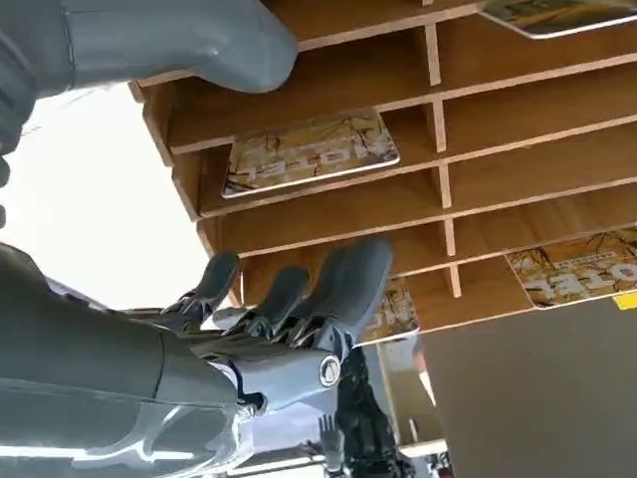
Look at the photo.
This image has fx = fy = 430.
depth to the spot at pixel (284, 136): 0.15 m
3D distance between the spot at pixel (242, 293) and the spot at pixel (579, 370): 0.24 m
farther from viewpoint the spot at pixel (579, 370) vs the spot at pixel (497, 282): the spot at pixel (579, 370)
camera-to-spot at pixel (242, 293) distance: 0.20 m
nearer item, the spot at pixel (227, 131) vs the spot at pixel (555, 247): the spot at pixel (227, 131)
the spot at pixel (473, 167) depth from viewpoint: 0.19 m
